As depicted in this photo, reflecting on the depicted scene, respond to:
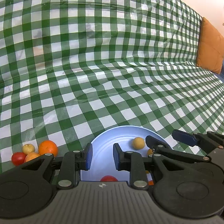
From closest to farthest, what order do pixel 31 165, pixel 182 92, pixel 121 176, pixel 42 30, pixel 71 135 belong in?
1. pixel 31 165
2. pixel 121 176
3. pixel 71 135
4. pixel 42 30
5. pixel 182 92

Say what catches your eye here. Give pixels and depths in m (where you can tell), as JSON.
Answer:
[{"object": "orange cushion", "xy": [210, 46]}, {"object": "orange-yellow fruit", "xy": [32, 156]}, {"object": "red tomato", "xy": [108, 178], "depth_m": 0.190}, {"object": "small yellow fruit", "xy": [28, 148], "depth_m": 0.198}, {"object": "light blue plate", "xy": [107, 146], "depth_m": 0.248}, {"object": "checked cloth", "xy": [89, 77], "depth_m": 0.387}]

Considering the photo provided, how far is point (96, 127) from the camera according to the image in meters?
0.279

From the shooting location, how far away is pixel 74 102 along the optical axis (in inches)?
12.36

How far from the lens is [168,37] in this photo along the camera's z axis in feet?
1.781

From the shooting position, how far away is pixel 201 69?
2.349ft

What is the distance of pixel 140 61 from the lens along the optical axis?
546 millimetres

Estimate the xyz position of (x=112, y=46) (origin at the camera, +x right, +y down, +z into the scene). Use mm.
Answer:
(6, -256, 453)

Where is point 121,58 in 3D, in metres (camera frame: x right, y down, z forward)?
(0.043, -0.225, 0.509)

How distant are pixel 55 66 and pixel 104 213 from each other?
0.444 metres

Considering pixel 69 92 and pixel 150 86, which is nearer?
pixel 69 92

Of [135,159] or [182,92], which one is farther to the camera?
[182,92]

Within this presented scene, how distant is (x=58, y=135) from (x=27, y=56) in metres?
0.281

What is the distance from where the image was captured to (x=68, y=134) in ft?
0.840

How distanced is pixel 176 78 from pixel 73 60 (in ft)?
1.485

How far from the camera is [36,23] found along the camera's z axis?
0.859ft

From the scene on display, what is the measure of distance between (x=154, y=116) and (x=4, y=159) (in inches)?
15.04

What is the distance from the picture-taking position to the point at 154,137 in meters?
0.267
